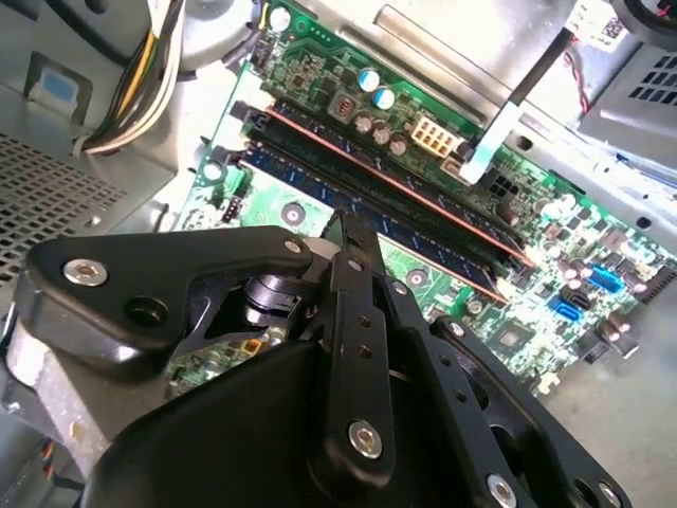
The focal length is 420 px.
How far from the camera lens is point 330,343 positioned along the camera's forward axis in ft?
0.269

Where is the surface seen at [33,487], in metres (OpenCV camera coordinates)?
(-0.143, 0.110, 0.196)

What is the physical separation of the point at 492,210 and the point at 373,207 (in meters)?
0.061

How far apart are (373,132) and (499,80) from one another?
6.8 centimetres

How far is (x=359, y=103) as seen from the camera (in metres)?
0.177

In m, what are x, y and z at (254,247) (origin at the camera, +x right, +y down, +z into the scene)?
(-0.020, -0.001, 0.101)

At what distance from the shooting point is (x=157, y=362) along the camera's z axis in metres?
0.066

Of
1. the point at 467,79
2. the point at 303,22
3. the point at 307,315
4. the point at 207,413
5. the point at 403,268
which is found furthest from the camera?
the point at 403,268

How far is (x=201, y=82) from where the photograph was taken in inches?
7.34

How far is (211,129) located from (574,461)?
187 mm

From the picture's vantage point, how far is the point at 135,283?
72 mm

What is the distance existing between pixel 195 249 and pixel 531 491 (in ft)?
0.275

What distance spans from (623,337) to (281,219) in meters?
0.202

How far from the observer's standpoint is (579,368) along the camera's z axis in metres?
0.252

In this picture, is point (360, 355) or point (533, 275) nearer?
point (360, 355)

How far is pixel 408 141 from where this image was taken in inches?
7.48

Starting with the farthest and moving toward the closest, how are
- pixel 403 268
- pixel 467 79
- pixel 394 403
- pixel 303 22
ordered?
pixel 403 268, pixel 467 79, pixel 303 22, pixel 394 403

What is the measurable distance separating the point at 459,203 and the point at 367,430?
0.513 feet

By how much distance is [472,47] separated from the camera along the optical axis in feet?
0.625

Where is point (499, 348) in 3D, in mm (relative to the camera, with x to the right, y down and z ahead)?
(98, 57, 251)

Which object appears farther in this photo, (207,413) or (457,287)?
(457,287)

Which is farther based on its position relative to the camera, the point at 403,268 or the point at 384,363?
the point at 403,268

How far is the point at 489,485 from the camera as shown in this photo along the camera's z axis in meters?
0.063
